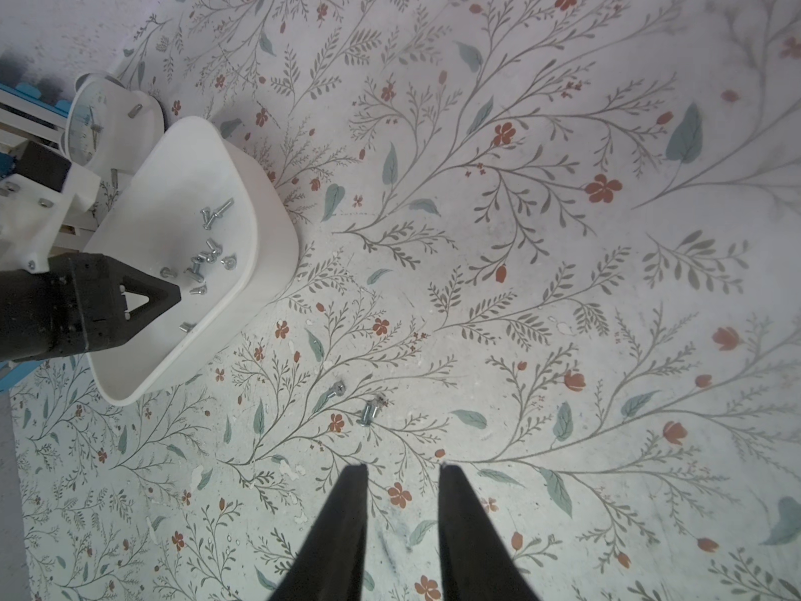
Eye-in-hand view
Q: How far must the fingertips go to be at the storage box seen at (270, 218)?
Options: 4.0 inches | 6.0 inches | 9.1 inches
A: 9.1 inches
